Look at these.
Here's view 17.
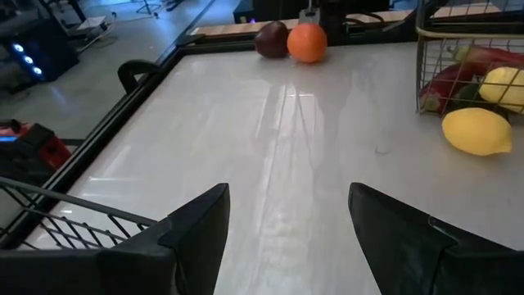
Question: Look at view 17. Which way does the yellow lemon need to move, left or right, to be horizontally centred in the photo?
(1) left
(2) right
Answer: (1) left

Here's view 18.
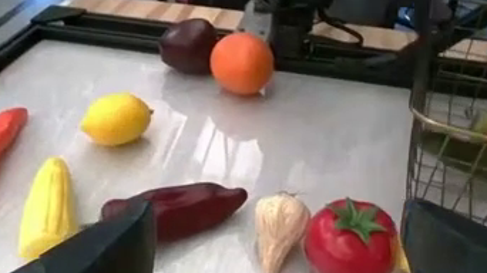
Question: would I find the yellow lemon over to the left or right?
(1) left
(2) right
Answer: (1) left

